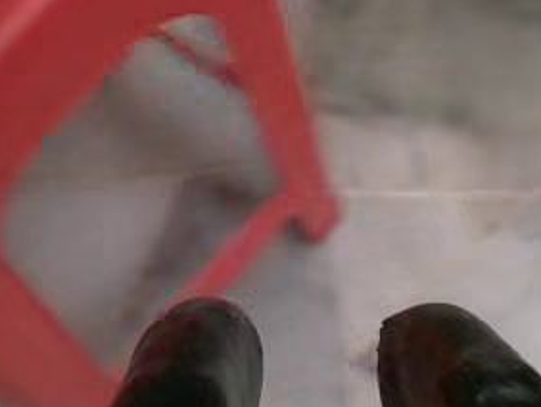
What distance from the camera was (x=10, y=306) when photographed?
15.76 inches

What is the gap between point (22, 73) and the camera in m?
0.33

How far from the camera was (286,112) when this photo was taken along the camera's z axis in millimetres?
536

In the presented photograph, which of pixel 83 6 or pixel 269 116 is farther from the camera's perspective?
pixel 269 116

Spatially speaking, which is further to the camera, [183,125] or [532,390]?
[183,125]

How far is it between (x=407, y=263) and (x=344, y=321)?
84 millimetres

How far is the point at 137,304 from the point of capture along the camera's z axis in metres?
0.75

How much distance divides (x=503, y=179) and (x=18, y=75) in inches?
21.87

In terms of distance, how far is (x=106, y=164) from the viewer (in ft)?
2.68

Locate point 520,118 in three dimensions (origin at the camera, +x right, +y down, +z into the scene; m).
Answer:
(0.254, -0.086, 0.793)

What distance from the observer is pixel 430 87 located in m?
0.81

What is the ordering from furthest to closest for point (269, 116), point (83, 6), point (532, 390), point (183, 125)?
1. point (183, 125)
2. point (269, 116)
3. point (83, 6)
4. point (532, 390)

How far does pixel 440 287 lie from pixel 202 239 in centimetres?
23.7

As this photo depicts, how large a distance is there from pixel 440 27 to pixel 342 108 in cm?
14.0

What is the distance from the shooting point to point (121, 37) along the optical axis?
36.4 centimetres

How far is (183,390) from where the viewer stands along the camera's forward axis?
69 mm

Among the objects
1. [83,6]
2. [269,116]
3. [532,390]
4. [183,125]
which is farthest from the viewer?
[183,125]

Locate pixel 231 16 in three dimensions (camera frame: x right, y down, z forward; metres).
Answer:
(-0.021, -0.099, 0.424)

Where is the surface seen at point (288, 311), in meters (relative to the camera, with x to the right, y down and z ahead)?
(0.016, 0.103, 0.722)

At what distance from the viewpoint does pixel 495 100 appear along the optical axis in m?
0.80

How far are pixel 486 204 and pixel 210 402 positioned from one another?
72.5 cm

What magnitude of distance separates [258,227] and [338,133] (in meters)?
0.22
